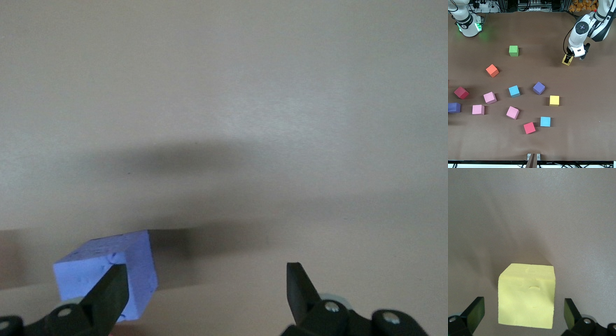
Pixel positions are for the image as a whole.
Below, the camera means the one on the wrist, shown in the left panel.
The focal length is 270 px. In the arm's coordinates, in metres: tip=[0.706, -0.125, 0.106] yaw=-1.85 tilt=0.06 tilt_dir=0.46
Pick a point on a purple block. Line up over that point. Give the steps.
Purple block: at (141, 269)
Going straight down, the gripper lands at: (217, 219)
Gap right in the picture ≈ -0.069 m
Gap up in the picture ≈ -0.039 m
Picture right, in the arm's axes = (cos(yaw), sin(yaw)) = (cos(-1.85), sin(-1.85)) = (-0.276, -0.961)
Picture up, in the arm's axes = (-sin(yaw), cos(yaw)) = (0.961, -0.276)
Move = gap right × picture right + gap up × picture up = -0.069 × (-0.276, -0.961) + (-0.039) × (0.961, -0.276) = (-0.018, 0.077) m
New position = tip + move = (0.706, -0.125) + (-0.018, 0.077) = (0.688, -0.048) m
Distance to move = √((-0.018)² + 0.077²) = 0.079 m
Lined up to begin with (within 0.02 m)? 0.079 ≥ 0.02, so no
